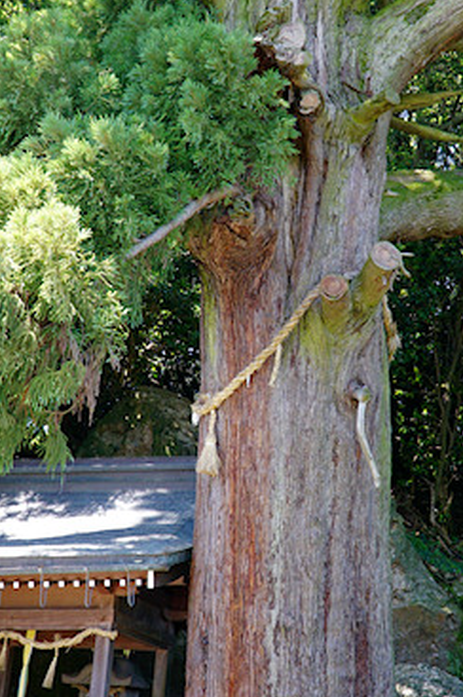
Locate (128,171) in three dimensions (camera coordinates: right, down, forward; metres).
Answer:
(-0.48, -0.82, 4.64)

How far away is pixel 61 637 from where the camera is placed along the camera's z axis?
7.80m

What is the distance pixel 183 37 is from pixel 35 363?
1820mm

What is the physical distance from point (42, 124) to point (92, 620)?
3.44 m

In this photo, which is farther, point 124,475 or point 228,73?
point 124,475

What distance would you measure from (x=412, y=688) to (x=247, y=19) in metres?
4.38

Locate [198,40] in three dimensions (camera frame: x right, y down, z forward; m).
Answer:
(-0.16, -1.53, 4.93)

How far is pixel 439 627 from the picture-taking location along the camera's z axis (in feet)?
25.7

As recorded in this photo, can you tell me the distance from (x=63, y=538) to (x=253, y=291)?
2400 millimetres

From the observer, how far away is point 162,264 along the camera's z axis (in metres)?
4.99

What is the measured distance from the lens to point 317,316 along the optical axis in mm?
5503

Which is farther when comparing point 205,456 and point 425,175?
point 425,175

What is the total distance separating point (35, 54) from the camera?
5.38 m

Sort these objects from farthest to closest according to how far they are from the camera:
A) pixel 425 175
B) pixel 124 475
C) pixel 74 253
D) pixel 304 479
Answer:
1. pixel 124 475
2. pixel 425 175
3. pixel 304 479
4. pixel 74 253

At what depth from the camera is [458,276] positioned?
423 inches

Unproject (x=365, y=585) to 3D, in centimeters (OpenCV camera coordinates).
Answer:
(72, 128, 532)

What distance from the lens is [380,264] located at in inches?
198

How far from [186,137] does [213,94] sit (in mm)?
287

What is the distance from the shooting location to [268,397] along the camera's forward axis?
17.8ft

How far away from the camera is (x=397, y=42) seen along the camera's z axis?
19.2ft

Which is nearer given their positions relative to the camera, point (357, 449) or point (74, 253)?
point (74, 253)

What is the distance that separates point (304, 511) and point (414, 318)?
18.8 feet

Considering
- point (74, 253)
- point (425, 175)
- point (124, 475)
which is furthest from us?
point (124, 475)
